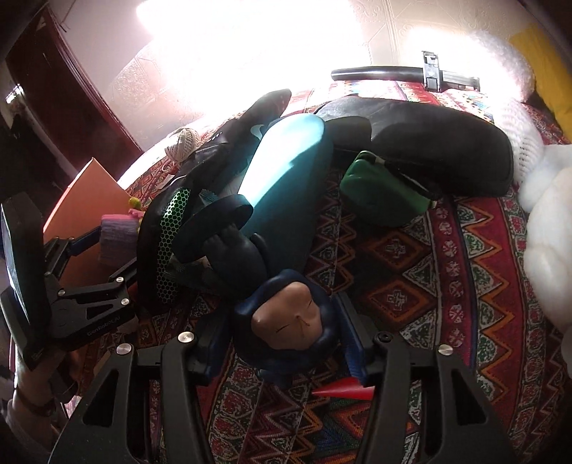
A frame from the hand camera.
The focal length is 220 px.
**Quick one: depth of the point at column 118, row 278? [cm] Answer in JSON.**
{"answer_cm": 15.3}

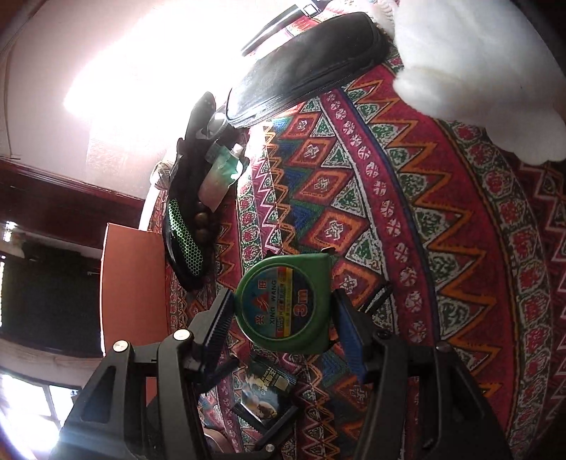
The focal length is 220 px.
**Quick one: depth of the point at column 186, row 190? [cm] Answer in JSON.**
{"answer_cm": 25.7}

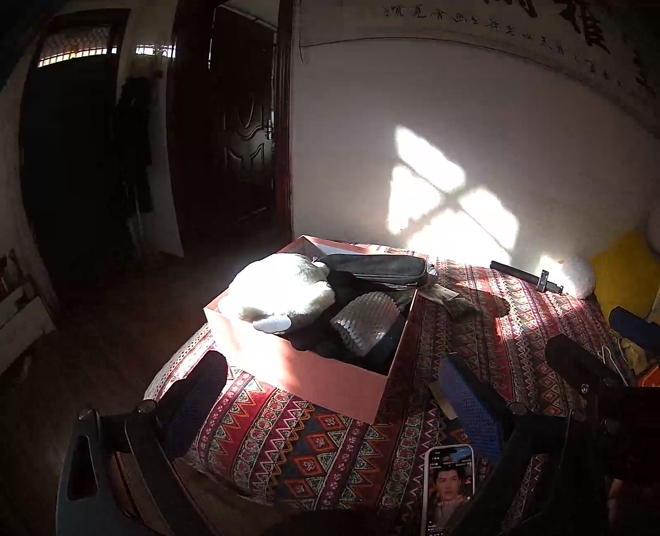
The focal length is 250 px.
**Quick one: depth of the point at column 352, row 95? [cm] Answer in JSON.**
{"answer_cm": 76.4}

